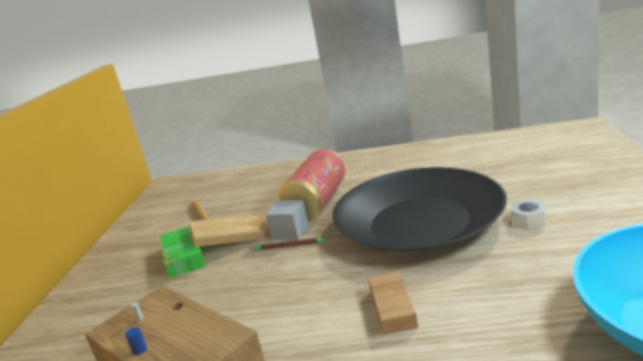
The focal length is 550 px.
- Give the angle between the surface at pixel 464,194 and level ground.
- Approx. 27°.
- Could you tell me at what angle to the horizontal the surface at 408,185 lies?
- Approx. 29°.
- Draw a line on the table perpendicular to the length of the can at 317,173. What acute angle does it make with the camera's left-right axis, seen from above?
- Approx. 24°.
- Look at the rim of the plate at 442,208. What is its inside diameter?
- Approx. 220 millimetres.
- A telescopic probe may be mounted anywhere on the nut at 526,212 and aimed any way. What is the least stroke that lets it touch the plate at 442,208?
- Approx. 9 millimetres.
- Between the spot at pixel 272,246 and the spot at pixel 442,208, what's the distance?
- Approx. 236 millimetres.
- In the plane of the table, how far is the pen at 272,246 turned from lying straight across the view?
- Approx. 5°.
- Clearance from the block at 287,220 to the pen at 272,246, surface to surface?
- Approx. 10 millimetres.
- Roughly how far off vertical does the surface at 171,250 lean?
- Approx. 90°.
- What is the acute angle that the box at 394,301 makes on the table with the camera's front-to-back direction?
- Approx. 0°.
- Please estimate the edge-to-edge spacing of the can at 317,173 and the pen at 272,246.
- Approx. 53 millimetres.
